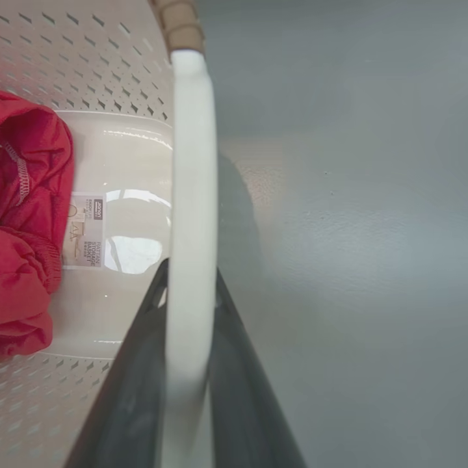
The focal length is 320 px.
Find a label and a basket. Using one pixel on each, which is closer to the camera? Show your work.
Label: at (82, 252), depth ≈ 25.1 cm
Basket: at (78, 54), depth ≈ 18.7 cm
Depths: 18.7 < 25.1
Closer to the camera: basket
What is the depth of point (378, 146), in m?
0.216
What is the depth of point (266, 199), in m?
0.230
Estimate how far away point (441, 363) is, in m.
0.205
